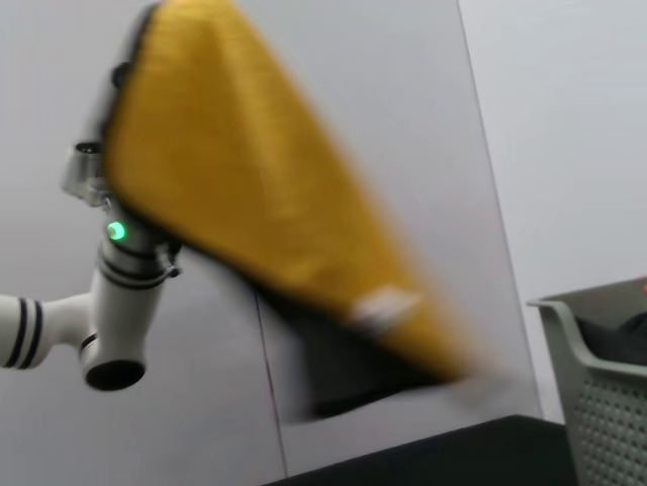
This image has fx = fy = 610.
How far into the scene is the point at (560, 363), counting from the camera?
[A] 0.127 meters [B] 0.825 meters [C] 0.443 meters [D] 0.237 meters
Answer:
C
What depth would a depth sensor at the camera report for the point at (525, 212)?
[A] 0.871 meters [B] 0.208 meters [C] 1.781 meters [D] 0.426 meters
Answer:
A
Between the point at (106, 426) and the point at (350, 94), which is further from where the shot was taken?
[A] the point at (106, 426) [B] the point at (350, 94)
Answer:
B
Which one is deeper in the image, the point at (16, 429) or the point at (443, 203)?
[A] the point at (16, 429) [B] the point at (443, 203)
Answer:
B
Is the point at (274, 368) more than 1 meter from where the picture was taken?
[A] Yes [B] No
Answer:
B
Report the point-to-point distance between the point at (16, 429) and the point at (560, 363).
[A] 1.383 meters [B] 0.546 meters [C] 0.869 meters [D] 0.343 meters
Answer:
B
